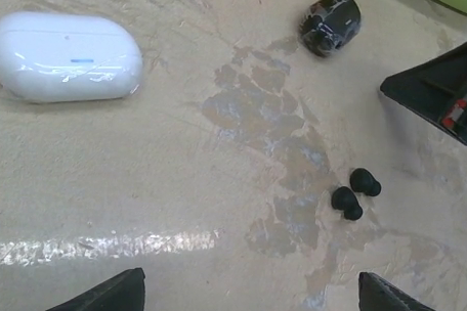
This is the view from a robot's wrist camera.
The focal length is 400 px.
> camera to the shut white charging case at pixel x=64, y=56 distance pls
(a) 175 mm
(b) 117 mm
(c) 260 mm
a
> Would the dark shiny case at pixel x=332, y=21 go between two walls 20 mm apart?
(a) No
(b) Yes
a
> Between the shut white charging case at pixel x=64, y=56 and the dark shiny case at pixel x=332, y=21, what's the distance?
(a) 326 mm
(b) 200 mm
b
